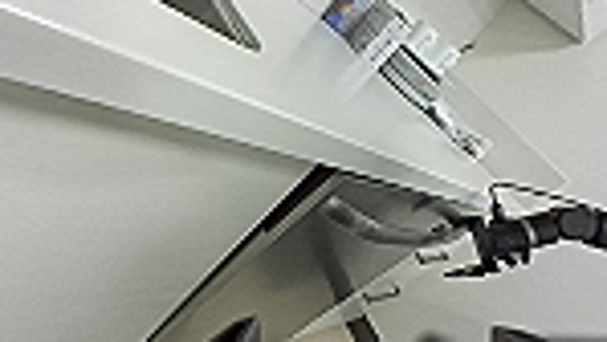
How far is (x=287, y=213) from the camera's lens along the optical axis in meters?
0.51

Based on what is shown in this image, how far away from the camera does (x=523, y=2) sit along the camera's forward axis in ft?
4.43

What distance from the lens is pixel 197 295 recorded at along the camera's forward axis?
595 mm

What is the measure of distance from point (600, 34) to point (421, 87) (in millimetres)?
681

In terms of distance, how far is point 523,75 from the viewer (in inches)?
52.53

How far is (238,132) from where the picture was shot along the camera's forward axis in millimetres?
310

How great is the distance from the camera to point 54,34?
19.1 centimetres

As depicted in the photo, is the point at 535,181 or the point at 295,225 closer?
the point at 295,225

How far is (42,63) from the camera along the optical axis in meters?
0.20

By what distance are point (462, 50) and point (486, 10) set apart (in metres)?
0.16

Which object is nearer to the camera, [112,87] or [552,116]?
[112,87]

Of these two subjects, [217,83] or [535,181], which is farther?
[535,181]

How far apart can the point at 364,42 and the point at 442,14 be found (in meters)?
0.42

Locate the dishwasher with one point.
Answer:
[303, 258]

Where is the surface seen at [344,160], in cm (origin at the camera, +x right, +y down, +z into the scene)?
(4.6, -1.1, 41.6)

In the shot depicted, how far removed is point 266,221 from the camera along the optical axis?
0.53m

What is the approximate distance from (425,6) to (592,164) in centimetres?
76.4

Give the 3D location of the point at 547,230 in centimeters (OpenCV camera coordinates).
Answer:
(47.5, 11.5, 70.8)
